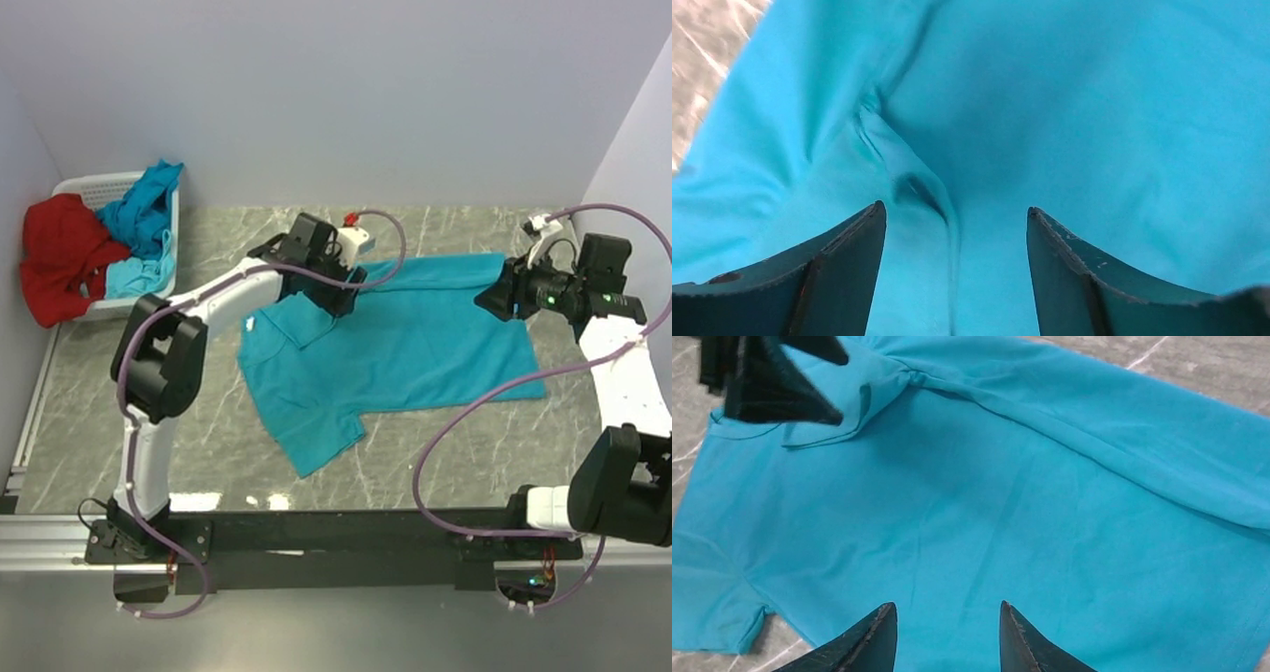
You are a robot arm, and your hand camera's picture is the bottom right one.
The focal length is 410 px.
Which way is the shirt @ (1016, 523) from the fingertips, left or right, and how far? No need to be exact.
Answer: right: 5 centimetres
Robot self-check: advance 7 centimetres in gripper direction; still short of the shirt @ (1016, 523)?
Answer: yes
